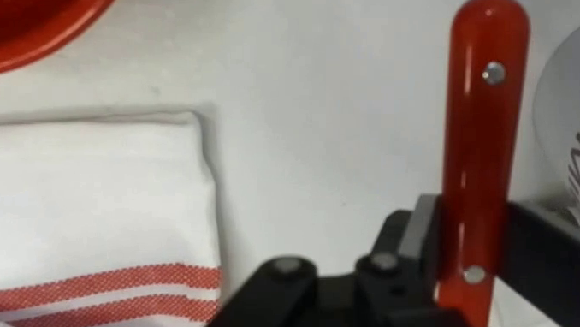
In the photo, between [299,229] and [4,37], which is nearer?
[4,37]

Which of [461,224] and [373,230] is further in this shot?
[373,230]

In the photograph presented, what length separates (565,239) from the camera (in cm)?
14.3

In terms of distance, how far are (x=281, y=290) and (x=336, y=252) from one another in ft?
0.59

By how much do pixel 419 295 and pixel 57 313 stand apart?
0.22 metres

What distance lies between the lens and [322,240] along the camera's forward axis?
290 mm

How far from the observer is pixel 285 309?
0.11 metres

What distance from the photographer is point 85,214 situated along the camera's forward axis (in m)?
0.28

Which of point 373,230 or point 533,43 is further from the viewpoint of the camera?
point 373,230

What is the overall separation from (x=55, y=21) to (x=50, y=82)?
7.4 centimetres

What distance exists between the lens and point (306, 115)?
0.26 m

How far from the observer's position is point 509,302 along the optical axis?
0.942 feet

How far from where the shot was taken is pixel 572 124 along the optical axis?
0.687 feet

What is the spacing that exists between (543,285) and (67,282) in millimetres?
213

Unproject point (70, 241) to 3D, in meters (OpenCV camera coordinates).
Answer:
(-0.094, 0.034, 0.284)

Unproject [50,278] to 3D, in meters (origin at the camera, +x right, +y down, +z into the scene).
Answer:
(-0.104, 0.051, 0.288)

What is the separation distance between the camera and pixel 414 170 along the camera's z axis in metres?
0.27
